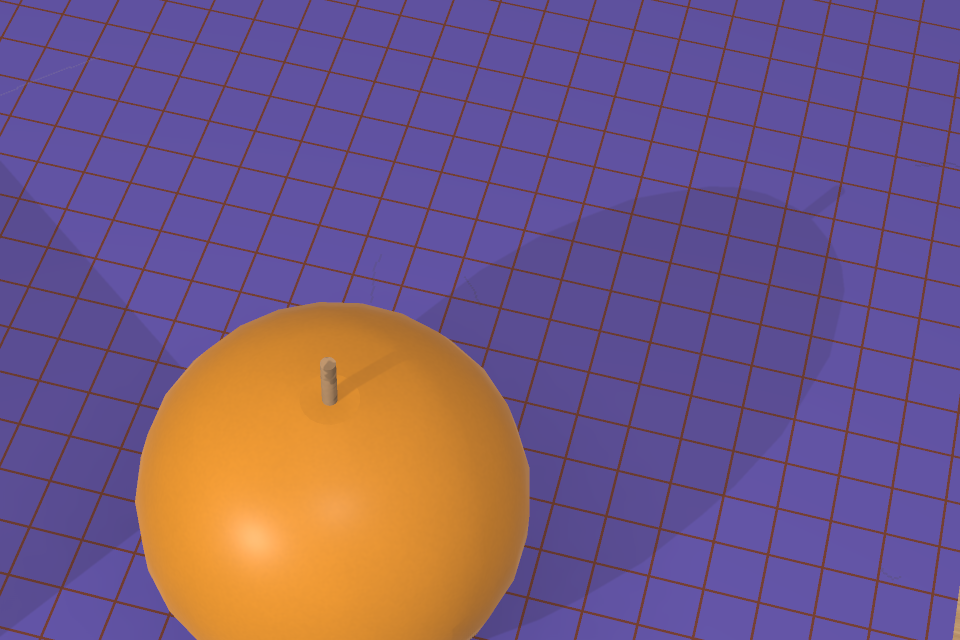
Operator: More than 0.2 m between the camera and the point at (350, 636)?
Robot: Yes.
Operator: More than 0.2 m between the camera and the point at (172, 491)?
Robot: Yes.
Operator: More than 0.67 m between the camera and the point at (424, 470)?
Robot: No.
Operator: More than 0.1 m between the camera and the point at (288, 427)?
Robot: Yes.
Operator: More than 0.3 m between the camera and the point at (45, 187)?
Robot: Yes.
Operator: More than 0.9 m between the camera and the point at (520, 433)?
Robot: No.
